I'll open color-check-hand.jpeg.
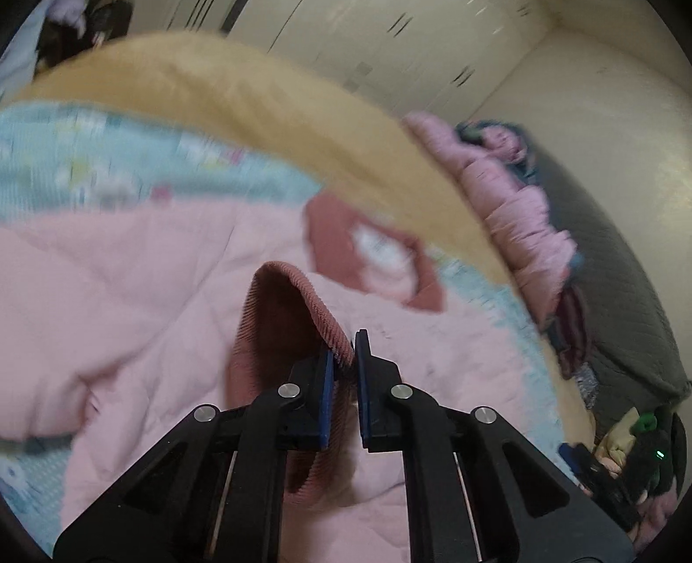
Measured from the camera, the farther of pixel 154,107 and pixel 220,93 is pixel 220,93.
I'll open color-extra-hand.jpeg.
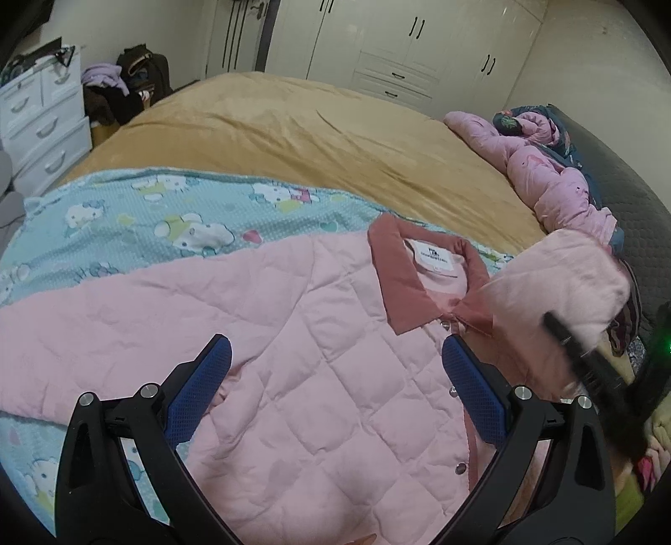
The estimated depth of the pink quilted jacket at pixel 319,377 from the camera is 0.24 m.
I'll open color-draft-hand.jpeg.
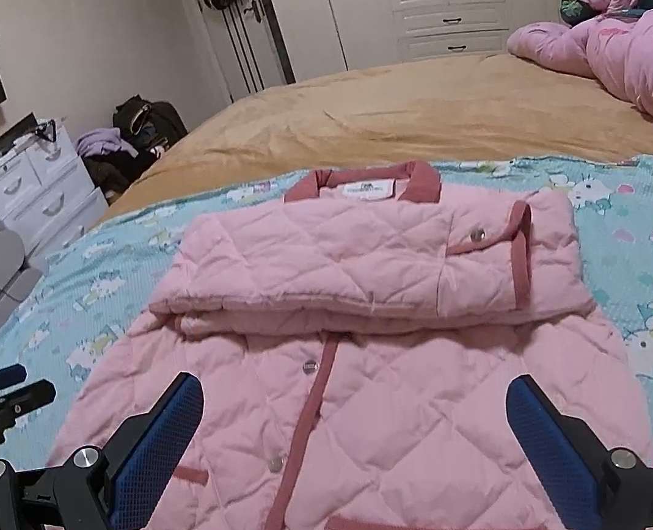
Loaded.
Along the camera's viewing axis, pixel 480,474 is 0.20 m out.
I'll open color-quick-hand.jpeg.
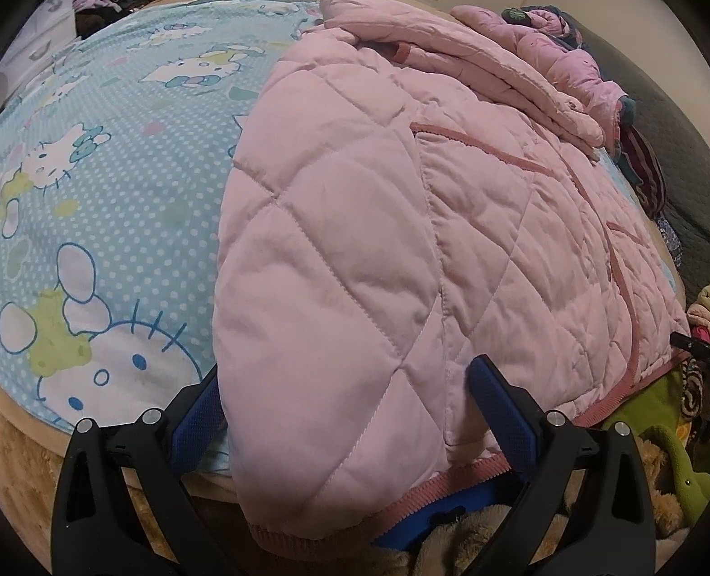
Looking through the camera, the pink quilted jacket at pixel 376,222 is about 0.09 m away.
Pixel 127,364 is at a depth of 0.08 m.
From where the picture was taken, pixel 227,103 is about 0.14 m away.
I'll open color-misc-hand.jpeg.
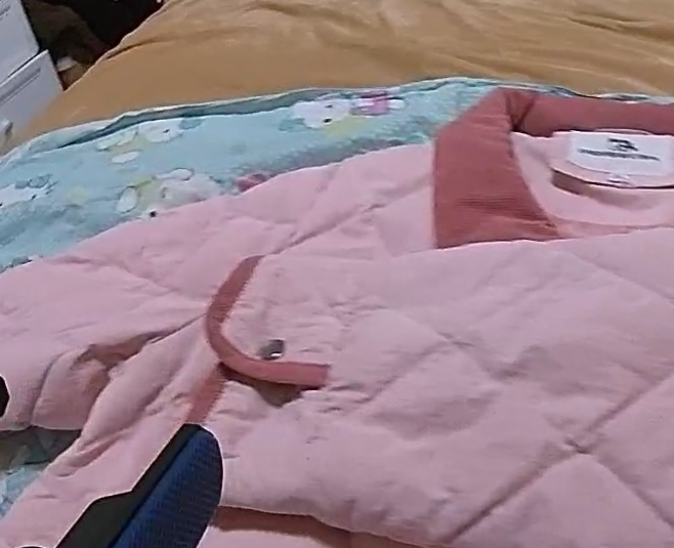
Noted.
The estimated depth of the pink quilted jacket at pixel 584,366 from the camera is 0.24 m.
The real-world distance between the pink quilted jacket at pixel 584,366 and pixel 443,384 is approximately 0.06 m.
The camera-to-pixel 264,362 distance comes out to 0.31 m.
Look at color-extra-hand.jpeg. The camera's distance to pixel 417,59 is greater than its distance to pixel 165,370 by 1.52 m.
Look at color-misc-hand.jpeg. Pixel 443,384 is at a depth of 0.26 m.
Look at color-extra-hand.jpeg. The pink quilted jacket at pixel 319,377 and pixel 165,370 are 0.15 m apart.
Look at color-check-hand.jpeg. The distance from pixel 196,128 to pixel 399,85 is 2.40 m.
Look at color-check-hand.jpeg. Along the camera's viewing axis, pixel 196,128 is 0.29 m out.
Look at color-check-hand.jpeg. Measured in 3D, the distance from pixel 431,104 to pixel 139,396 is 2.86 m.
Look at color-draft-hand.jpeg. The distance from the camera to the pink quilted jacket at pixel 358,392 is 0.29 m.
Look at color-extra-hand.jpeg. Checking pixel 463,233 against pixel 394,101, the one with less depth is pixel 463,233.
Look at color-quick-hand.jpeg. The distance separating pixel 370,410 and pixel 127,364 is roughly 0.09 m.
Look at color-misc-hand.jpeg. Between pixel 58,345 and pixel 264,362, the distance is 0.15 m.
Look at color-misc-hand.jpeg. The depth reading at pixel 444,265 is 0.32 m.
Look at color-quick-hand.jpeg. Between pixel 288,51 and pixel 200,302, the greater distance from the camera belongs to pixel 288,51.
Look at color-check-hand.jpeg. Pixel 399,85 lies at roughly 1.96 m from the camera.
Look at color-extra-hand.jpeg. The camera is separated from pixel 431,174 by 0.69 m.
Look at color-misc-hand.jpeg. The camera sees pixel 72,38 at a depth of 1.53 m.
